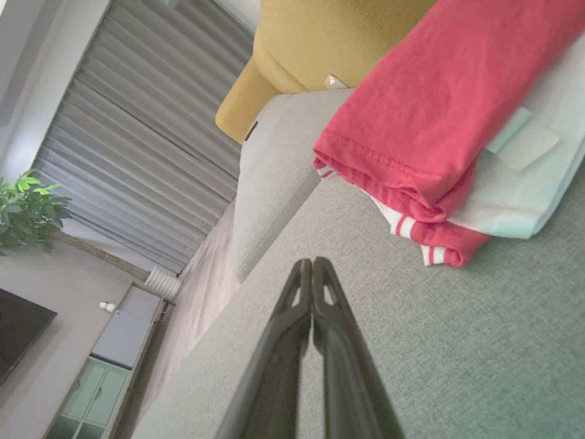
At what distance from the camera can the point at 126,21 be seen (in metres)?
3.283

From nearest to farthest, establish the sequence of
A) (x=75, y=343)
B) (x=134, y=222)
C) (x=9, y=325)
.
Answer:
(x=9, y=325), (x=75, y=343), (x=134, y=222)

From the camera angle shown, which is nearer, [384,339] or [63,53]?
[384,339]

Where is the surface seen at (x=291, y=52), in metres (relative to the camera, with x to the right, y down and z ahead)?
(-0.002, -0.599, 1.126)

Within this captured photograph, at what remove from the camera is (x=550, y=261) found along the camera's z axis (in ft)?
0.423

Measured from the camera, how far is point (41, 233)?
3.116 m

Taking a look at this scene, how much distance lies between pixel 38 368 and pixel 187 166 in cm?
250.8

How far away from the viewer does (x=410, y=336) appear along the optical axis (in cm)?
16.4

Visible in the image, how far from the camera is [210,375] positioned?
0.356 m

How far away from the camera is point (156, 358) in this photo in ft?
8.462

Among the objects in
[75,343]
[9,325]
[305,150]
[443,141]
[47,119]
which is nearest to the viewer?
[443,141]

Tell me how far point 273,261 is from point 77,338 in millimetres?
2995

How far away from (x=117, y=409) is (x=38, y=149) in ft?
10.196

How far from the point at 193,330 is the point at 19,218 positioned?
7.443 ft

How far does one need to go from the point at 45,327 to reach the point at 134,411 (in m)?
1.017

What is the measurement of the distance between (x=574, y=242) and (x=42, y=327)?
10.655ft

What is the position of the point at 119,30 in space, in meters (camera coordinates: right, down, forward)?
(-1.799, -1.958, 3.301)

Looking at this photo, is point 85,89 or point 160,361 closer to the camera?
point 160,361

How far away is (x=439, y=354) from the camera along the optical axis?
0.146 metres

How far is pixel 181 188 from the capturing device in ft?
12.983

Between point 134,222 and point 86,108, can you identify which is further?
point 134,222

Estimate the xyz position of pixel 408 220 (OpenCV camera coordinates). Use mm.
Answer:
(74, 1, 187)

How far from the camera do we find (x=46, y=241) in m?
3.154
